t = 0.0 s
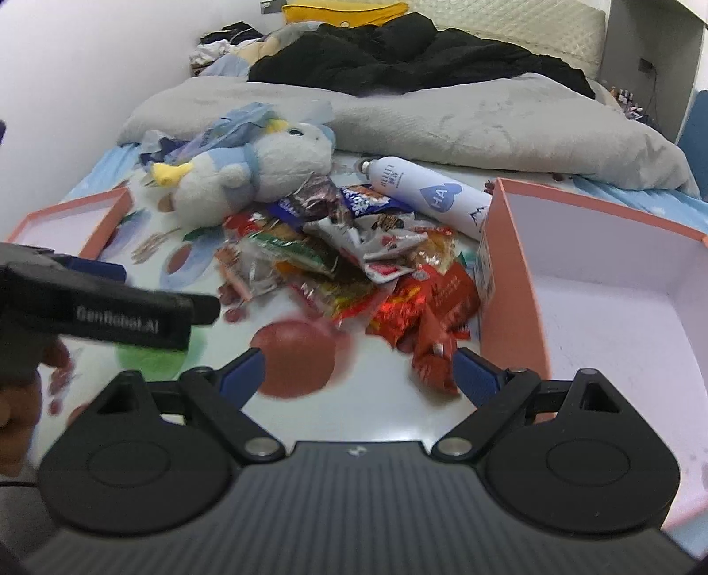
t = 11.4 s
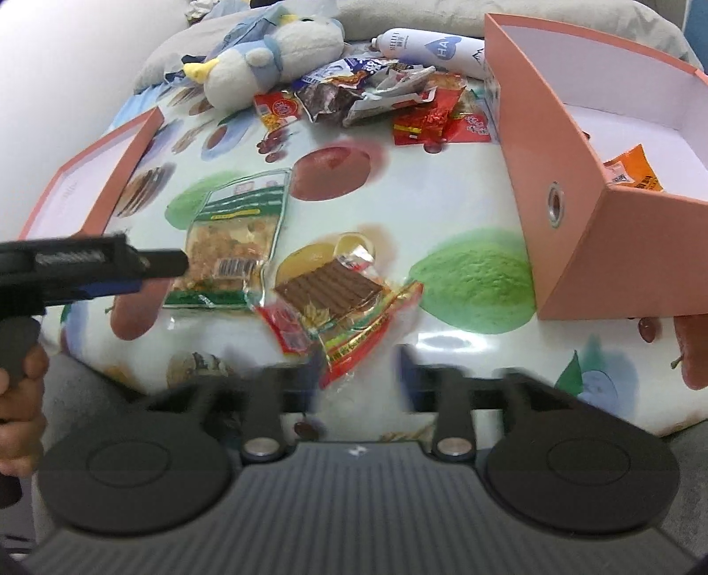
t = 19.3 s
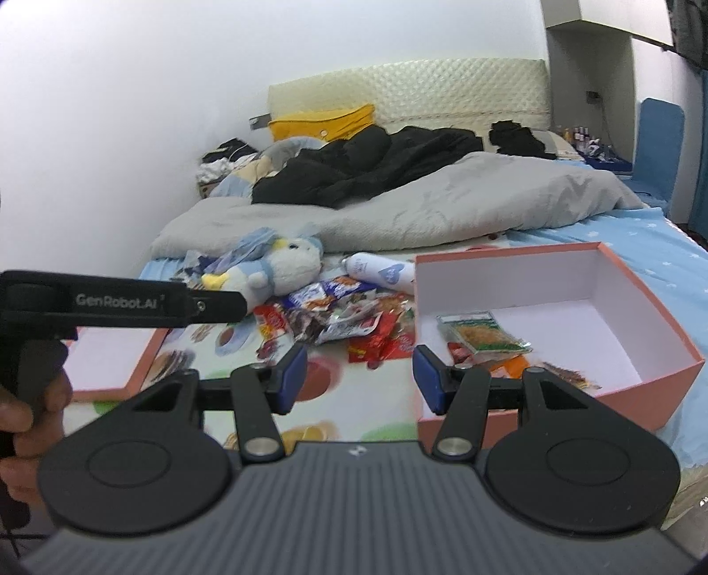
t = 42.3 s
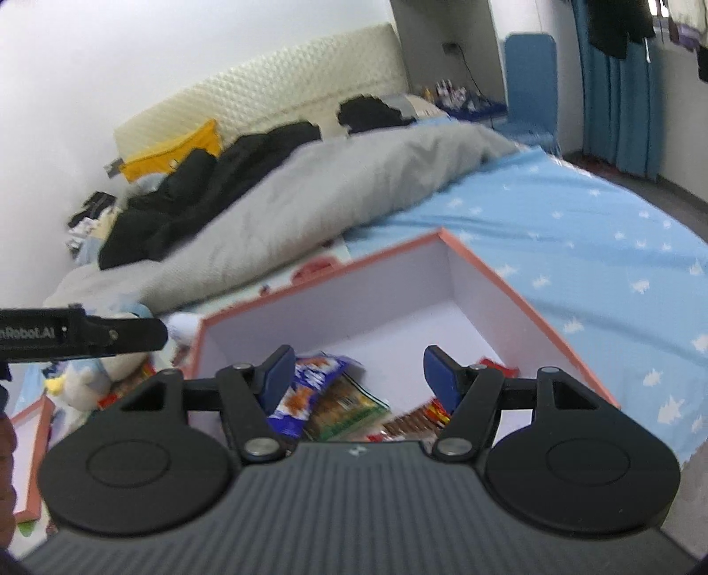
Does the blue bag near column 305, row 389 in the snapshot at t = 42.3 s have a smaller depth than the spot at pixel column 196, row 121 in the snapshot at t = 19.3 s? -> Yes.
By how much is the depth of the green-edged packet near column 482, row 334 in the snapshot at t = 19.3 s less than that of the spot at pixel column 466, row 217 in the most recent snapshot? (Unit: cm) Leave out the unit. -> 17.7
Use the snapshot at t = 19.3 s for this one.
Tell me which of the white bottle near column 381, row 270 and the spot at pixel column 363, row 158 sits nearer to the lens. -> white bottle near column 381, row 270
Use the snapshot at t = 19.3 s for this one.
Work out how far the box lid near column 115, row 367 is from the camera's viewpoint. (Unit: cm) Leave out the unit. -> 52.0
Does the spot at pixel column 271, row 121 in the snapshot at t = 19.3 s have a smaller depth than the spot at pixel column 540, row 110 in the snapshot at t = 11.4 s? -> No.
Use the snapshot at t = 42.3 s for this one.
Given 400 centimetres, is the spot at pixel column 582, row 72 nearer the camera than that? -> Yes.
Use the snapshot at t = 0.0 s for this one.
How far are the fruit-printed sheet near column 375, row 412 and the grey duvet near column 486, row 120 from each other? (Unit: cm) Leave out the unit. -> 51.0
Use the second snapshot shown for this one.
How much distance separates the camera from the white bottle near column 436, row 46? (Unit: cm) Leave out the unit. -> 35.9
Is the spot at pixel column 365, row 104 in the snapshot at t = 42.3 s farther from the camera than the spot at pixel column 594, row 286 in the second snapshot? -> Yes.
